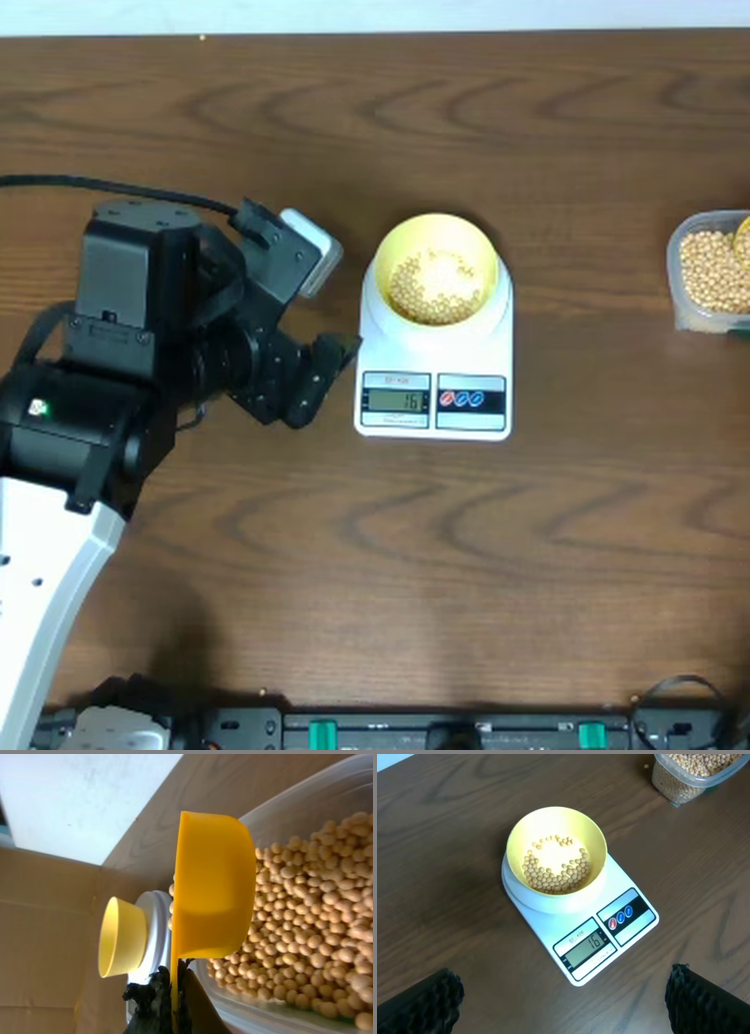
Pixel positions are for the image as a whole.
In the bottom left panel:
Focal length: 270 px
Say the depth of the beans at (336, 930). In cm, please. approx. 13.6 cm
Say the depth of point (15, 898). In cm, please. approx. 102.1 cm
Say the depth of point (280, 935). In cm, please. approx. 16.4 cm
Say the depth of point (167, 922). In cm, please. approx. 36.5 cm
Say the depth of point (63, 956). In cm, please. approx. 107.0 cm
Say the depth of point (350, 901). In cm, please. approx. 13.0 cm
